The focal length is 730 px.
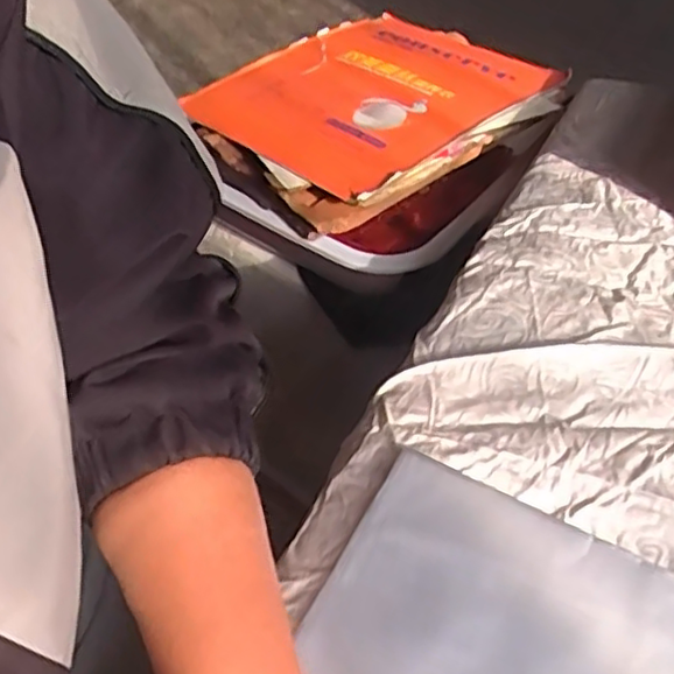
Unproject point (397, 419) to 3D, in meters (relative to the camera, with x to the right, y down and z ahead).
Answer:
(0.033, 0.045, 0.407)

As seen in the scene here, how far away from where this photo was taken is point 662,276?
1.611 ft

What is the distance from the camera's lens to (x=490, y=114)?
2.105 ft

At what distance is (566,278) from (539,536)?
0.640ft

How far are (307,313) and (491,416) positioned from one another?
296 mm

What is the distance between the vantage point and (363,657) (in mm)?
310

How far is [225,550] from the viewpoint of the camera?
26.0 centimetres

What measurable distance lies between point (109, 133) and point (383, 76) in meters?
0.520

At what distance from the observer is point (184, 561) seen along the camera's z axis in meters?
0.252

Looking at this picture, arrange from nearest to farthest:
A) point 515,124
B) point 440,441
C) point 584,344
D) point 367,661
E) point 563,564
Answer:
point 367,661, point 563,564, point 440,441, point 584,344, point 515,124

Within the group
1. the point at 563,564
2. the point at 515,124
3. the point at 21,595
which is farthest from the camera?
the point at 515,124

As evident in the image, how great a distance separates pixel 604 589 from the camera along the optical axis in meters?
0.338

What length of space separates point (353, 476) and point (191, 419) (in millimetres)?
126

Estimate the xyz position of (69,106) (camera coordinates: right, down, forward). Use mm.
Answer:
(-85, -73, 224)

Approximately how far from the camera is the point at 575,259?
0.498 m

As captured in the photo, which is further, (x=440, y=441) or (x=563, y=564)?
(x=440, y=441)

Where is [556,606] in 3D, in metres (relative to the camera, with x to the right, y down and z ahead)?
(0.095, 0.117, 0.332)

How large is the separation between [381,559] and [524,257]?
24.9 cm

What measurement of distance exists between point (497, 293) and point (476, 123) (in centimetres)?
22.7

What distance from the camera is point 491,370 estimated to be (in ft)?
1.403

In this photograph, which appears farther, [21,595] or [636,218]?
[636,218]

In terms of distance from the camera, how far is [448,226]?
2.154 ft

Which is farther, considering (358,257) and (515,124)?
(515,124)
